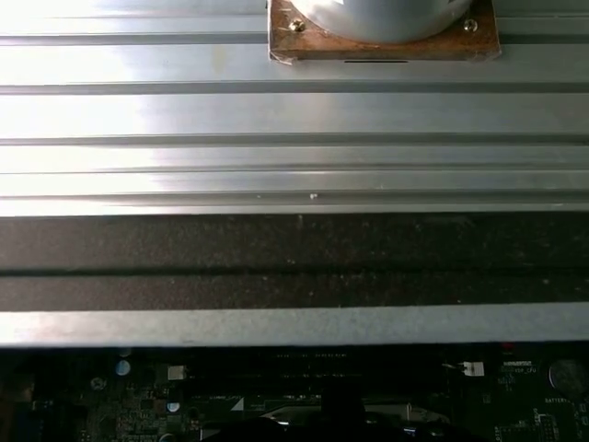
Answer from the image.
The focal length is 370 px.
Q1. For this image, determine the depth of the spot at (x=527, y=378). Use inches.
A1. roughly 7.5 in

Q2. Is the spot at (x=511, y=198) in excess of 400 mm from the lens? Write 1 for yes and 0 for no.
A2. 0

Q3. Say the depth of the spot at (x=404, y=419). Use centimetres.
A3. roughly 18.2 cm

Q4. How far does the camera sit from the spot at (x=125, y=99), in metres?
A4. roughly 0.247 m

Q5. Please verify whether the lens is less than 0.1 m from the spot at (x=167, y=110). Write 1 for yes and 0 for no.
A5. 0

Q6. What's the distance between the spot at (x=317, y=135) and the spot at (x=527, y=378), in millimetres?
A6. roughly 185 mm

